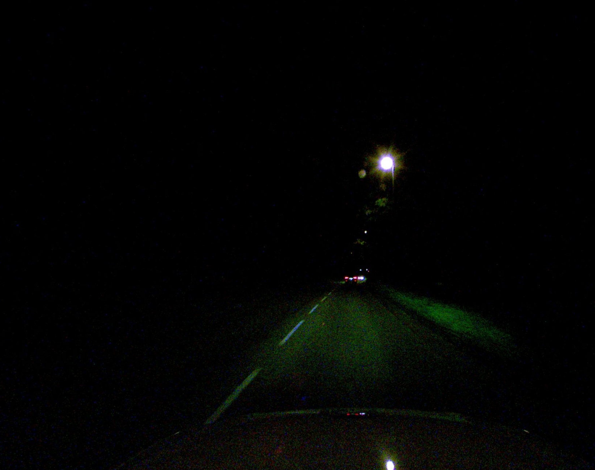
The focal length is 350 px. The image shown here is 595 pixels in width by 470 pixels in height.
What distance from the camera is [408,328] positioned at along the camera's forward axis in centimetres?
912

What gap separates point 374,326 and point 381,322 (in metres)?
0.72

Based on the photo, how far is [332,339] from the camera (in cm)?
779

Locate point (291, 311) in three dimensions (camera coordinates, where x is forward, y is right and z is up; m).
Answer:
(13.96, -0.24, -3.01)

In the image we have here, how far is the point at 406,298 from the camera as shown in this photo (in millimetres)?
13043

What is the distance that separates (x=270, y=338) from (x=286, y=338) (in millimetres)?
389

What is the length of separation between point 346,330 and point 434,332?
7.51 feet

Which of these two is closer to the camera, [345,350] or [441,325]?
[345,350]

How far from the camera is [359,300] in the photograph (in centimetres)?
1883

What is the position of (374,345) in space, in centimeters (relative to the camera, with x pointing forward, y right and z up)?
(714, 161, -229)

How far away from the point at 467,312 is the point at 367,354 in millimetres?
2597

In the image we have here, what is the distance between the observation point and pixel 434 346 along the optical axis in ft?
22.1

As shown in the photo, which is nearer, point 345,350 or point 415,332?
point 345,350

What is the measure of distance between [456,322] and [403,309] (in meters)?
6.41

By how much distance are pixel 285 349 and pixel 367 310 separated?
7408mm

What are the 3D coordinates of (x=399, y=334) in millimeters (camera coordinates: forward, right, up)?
(8325, 2507, -2416)

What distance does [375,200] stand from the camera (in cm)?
2735

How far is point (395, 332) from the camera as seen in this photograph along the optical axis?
845 cm

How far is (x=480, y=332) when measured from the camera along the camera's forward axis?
5.95m

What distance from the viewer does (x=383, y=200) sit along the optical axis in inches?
989
